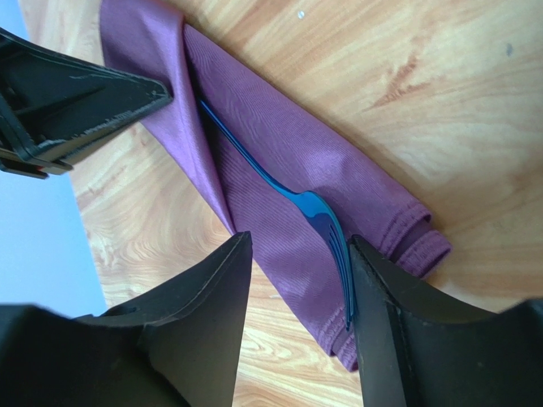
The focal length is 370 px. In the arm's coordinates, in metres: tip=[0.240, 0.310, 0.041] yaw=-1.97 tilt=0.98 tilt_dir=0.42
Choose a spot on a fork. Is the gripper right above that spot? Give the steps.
Fork: pixel (307, 204)
Spot straight below the gripper: (325, 234)
Offset right in the image ≈ -0.011 m
Offset up in the image ≈ 0.011 m
Image right, in the arm's axes = (cos(yaw), sin(yaw)) = (cos(-1.97), sin(-1.97)) = (-0.389, -0.921)
Image up, in the arm's axes = (-sin(yaw), cos(yaw)) = (0.921, -0.389)
Move = offset right · image right + offset up · image up = -0.011 · (-0.389, -0.921) + 0.011 · (0.921, -0.389) = (0.014, 0.006) m
New position = tip + move = (0.240, 0.310) + (0.014, 0.006) = (0.254, 0.316) m
Distance to move = √(0.014² + 0.006²) = 0.015 m
Lined up (within 0.02 m)? 0.015 < 0.02, so yes
